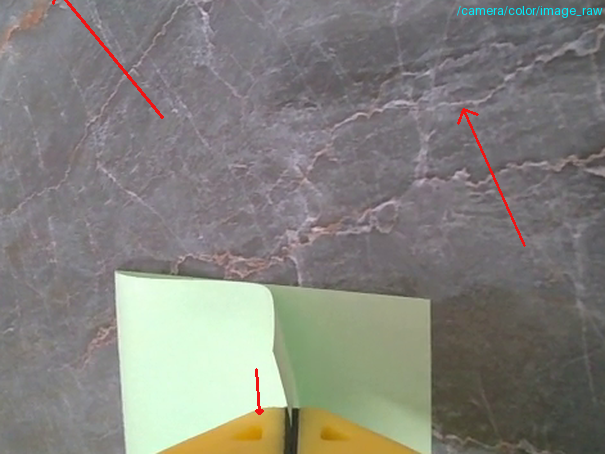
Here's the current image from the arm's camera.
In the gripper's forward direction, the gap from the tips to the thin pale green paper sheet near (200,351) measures 1.4 inches.
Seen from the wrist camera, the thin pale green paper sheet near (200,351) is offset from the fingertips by 1.0 inches left.
